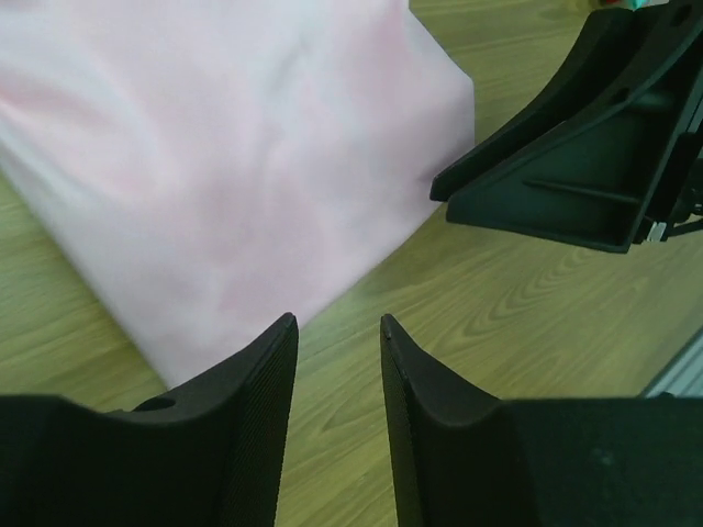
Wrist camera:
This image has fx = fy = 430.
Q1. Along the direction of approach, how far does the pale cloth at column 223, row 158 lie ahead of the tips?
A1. 10 centimeters.

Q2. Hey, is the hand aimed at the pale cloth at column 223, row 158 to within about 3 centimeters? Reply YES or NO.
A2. NO.

